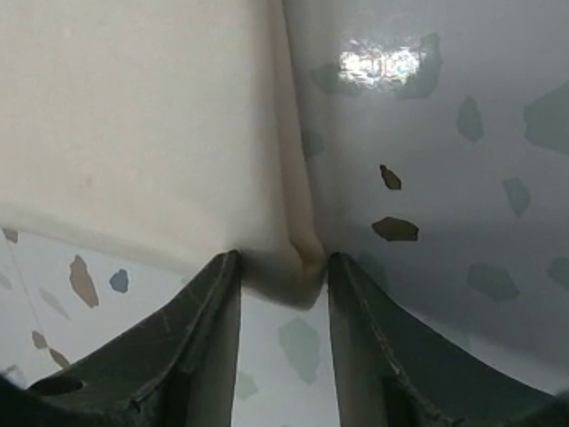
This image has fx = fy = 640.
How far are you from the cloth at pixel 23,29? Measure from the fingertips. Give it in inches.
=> It's 3.7 in.
